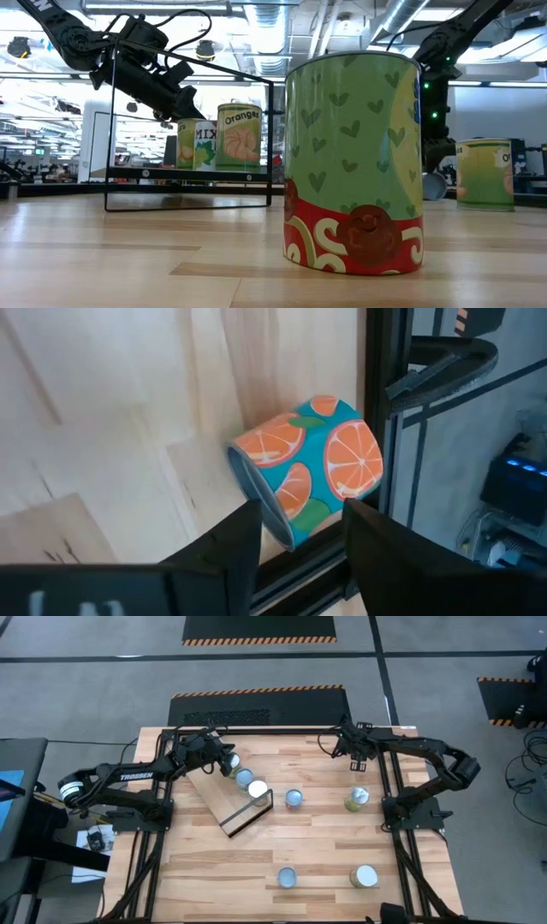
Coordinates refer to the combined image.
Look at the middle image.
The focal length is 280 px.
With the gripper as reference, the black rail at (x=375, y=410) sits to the right.
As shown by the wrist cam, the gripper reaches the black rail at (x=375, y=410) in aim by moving up.
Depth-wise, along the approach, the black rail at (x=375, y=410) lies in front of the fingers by 9.8 cm.
